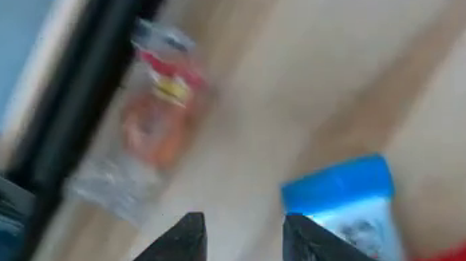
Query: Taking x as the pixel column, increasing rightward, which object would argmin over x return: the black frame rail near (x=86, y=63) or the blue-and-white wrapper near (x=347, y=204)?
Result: the black frame rail
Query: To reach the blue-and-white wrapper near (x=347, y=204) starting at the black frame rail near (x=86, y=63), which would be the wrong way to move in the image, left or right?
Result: left
